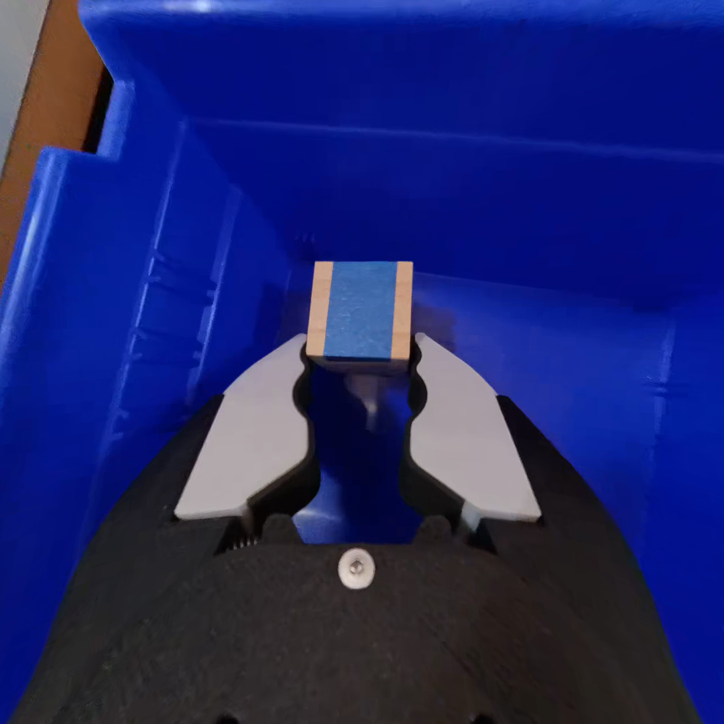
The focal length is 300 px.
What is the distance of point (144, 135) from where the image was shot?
0.080 m

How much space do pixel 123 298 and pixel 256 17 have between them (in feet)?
0.233

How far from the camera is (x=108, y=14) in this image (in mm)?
65

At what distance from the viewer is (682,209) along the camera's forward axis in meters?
0.088

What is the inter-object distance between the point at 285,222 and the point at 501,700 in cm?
14.8

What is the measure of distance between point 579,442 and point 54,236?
0.193 m

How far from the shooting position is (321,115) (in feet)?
0.262

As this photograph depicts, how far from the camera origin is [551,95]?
65mm

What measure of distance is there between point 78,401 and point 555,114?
132mm

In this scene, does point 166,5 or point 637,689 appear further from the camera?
point 166,5

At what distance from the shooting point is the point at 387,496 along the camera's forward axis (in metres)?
0.146

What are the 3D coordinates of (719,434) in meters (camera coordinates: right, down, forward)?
(0.133, 0.027, 0.113)

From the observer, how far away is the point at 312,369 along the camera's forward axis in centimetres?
12.6

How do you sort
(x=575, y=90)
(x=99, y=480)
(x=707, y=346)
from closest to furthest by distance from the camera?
(x=575, y=90)
(x=99, y=480)
(x=707, y=346)

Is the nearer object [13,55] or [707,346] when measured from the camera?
[707,346]

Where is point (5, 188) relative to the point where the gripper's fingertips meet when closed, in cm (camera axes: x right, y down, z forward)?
(-18.9, -8.4, 1.8)

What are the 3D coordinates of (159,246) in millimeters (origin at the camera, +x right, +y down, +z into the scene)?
(-60, -34, 90)

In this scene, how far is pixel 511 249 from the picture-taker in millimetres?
121

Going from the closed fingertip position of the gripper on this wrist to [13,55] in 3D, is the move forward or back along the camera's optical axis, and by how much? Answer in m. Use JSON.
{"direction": "forward", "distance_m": 0.022}

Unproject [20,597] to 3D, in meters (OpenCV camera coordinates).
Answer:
(-0.082, 0.057, 0.073)

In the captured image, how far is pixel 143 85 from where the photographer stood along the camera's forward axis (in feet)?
0.254

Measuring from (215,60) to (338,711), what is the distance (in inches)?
4.81

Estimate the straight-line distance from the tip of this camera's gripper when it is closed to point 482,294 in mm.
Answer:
65

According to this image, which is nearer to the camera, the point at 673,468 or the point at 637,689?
the point at 637,689

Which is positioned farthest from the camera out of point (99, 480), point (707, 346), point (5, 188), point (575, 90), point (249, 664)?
point (5, 188)

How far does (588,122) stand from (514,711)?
108mm

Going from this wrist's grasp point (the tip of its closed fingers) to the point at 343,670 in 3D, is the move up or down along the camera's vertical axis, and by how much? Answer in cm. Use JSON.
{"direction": "down", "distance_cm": 5.0}
